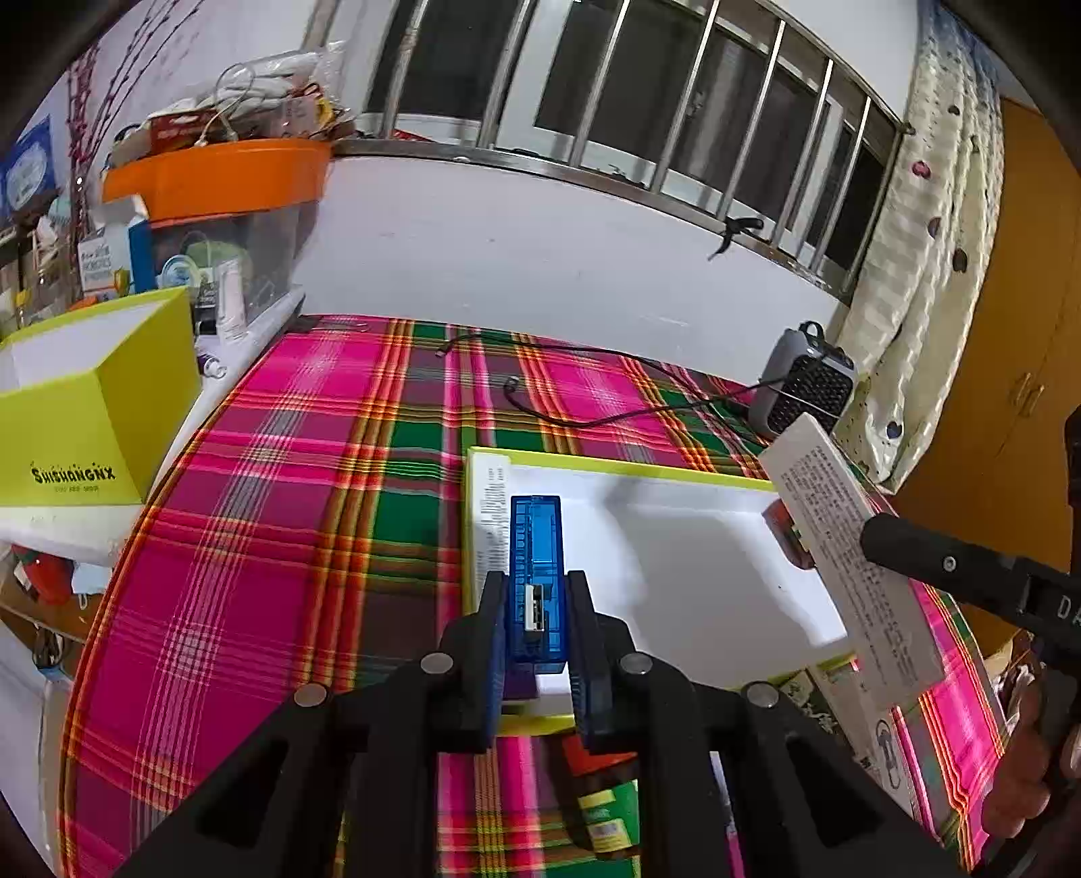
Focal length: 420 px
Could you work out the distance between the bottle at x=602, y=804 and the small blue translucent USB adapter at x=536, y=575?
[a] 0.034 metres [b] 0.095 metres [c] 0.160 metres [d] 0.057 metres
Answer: [b] 0.095 metres
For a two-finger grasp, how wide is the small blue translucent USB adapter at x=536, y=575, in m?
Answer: 0.016 metres
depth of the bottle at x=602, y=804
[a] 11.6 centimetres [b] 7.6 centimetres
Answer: [a] 11.6 centimetres
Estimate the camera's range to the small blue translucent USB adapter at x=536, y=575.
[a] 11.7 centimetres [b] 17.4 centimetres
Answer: [a] 11.7 centimetres
